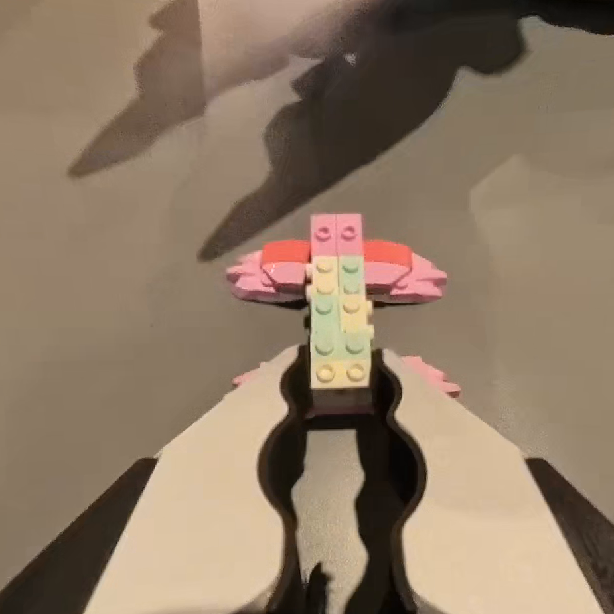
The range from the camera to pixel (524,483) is 8.3 cm.
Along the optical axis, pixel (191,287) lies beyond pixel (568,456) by 4.2 cm.
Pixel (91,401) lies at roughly 16.7 cm from the camera.
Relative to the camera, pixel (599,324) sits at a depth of 16.9 cm.
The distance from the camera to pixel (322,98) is 23.2 cm.
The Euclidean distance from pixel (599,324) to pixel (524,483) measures 10.6 cm.
